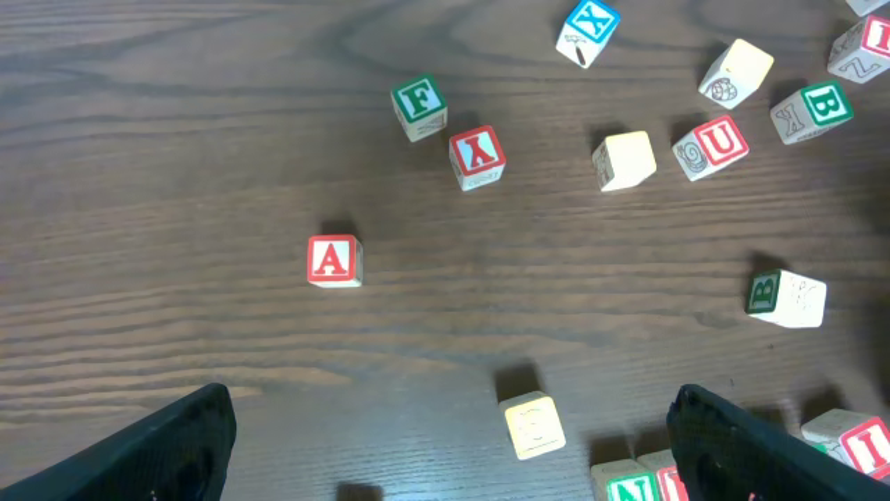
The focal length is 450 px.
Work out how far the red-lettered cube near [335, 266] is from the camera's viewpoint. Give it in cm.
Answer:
28.6 centimeters.
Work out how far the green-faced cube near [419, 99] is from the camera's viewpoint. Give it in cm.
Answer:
30.8 centimeters.
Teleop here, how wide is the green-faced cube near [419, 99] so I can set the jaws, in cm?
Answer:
3.4 centimeters.
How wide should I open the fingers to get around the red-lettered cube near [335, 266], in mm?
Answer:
34 millimeters.
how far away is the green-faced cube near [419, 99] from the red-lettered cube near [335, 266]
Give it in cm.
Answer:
12.6 centimeters.
